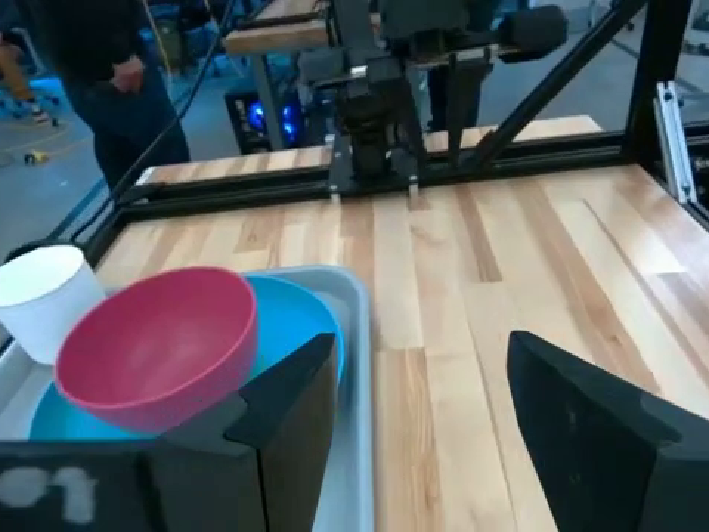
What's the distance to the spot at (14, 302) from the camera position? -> The depth is 423 mm.
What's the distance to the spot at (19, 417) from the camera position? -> The depth is 433 mm.
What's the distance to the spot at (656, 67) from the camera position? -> The depth is 547 mm.
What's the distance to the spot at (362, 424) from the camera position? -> The depth is 347 mm.
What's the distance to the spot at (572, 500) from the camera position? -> The depth is 75 mm.
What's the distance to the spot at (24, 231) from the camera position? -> The depth is 2727 mm.
